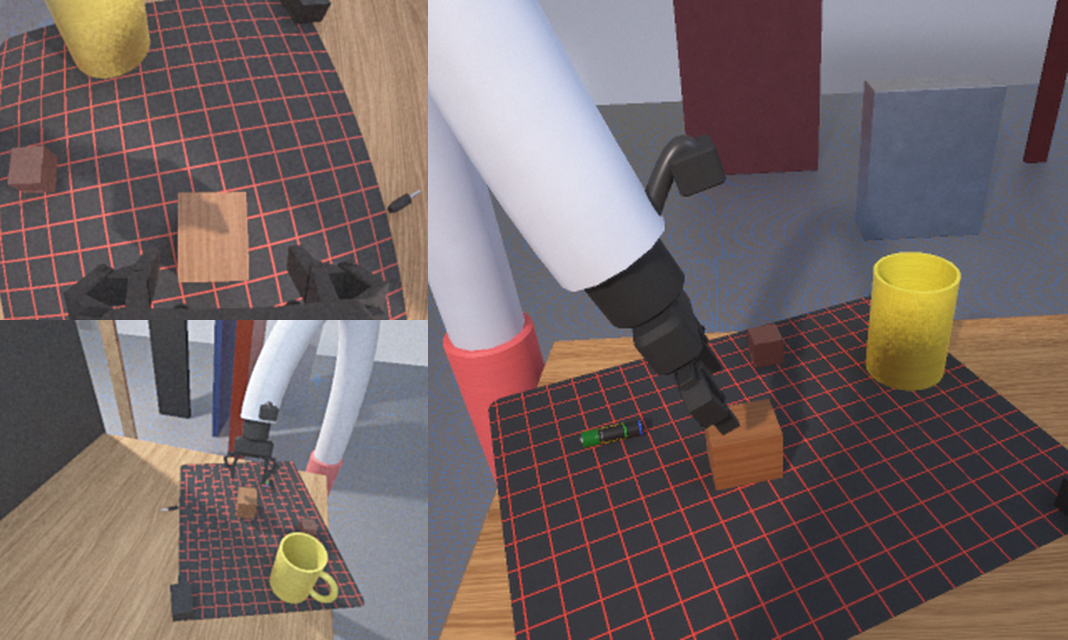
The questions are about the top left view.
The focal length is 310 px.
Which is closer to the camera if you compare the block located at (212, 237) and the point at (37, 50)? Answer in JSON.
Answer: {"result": "block located at (212, 237)"}
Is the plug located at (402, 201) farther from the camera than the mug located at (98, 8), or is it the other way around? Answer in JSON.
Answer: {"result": "plug"}
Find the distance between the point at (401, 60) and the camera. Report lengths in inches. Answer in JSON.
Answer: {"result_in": 12.0}
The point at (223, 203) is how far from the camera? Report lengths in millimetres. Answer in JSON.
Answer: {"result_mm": 188}
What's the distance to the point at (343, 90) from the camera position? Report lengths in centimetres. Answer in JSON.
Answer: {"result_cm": 27.9}
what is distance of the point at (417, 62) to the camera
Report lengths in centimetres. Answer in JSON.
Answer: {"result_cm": 30.8}
